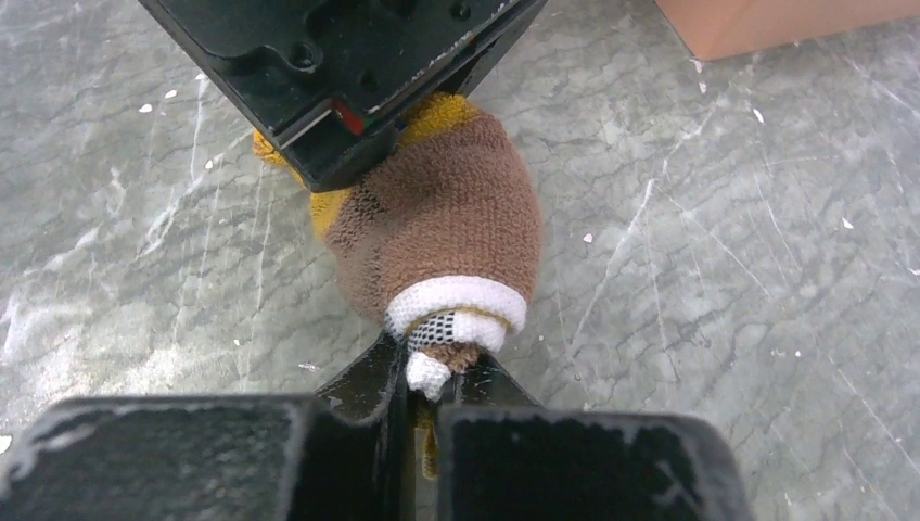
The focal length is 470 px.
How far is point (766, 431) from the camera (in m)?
0.17
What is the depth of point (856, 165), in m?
0.24
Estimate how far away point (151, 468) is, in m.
0.03
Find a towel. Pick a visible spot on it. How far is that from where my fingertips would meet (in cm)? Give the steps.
Where the fingertips would meet: at (439, 318), depth ~ 14.9 cm
Towel: at (430, 232), depth ~ 11.1 cm
Forward = object depth - fingertip depth = 11.1 - 14.9 = -3.8 cm
Right of the fingertips ~ -0.1 cm
Down from the fingertips ~ -2.5 cm
Total distance = sqrt(forward**2 + right**2 + down**2) = sqrt((-3.8)**2 + (-0.1)**2 + (-2.5)**2) = 4.5 cm
